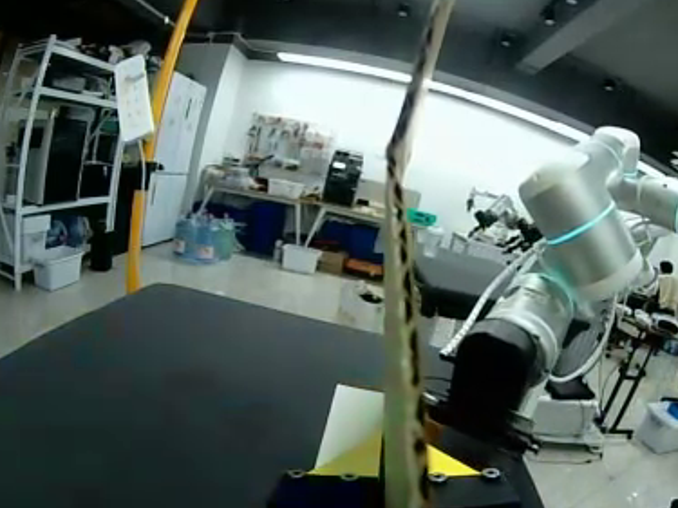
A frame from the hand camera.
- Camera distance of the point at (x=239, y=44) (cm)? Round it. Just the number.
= 446
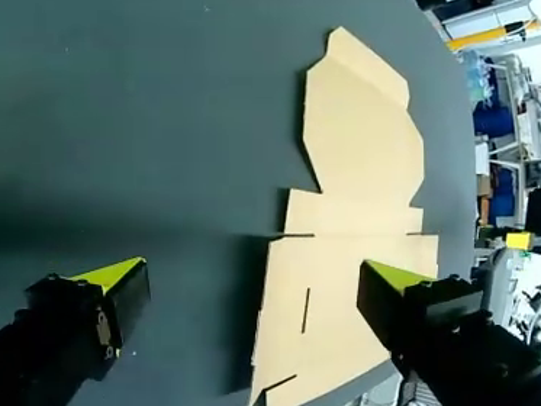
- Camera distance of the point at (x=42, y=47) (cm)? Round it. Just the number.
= 12
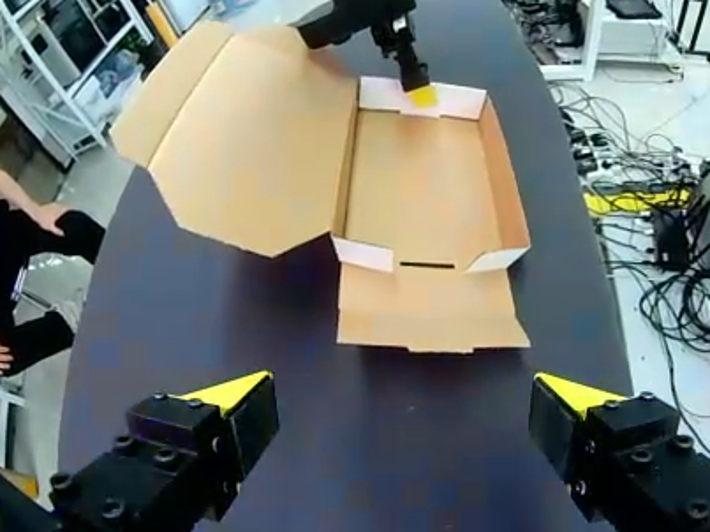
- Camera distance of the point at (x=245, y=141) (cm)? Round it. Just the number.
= 25
